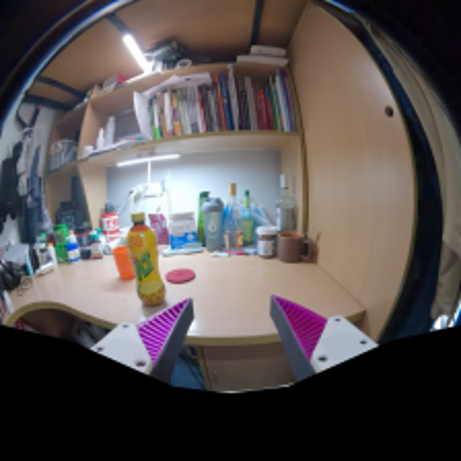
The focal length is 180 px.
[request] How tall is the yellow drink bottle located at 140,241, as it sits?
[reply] Roughly 0.194 m
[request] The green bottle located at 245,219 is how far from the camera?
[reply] Roughly 0.765 m
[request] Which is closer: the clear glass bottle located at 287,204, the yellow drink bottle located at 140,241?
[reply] The yellow drink bottle
